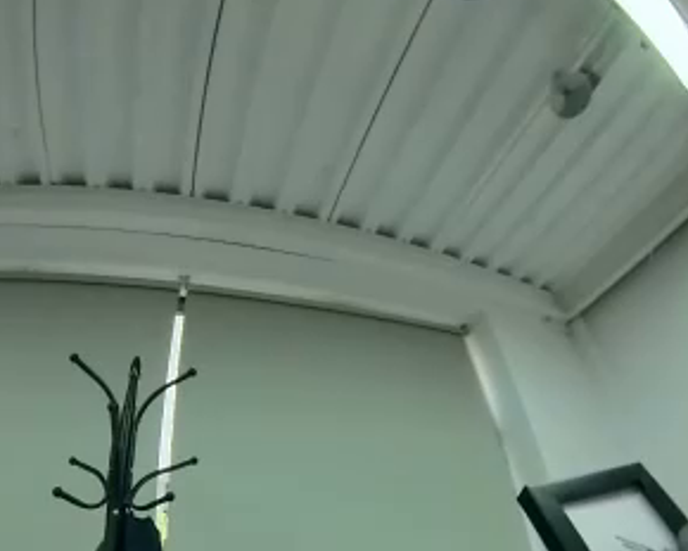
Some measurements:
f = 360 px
**Question:** How far apart, point to point, are the coat stand at x=124, y=483 and the point at x=421, y=369 in m? Leave out the unit.
**Answer:** 1.61

**Question:** Which is at less depth: the point at x=96, y=537 or the coat stand at x=124, y=483?
**Answer:** coat stand at x=124, y=483

**Question:** When you look at this picture and think about how far things are from the camera, which would you say is nearer, the point at x=466, y=288 or the point at x=292, y=369?
**Answer:** point at x=292, y=369

**Question:** Find how much deeper the point at x=421, y=369 is than the point at x=155, y=298 in this image. [m] Leave out the unit.
**Answer:** 0.30

**Question:** Looking at this photo, what's the depth of the point at x=395, y=542 in m? Leave out the unit.
**Answer:** 1.13

**Question:** Please report the distance between the lens and the point at x=32, y=167. [m] Leave out the unit.
**Answer:** 1.46

**Question:** Calculate the distance from the point at x=466, y=288 to the point at x=32, y=167. [m] Leave out the unit.
**Answer:** 2.43

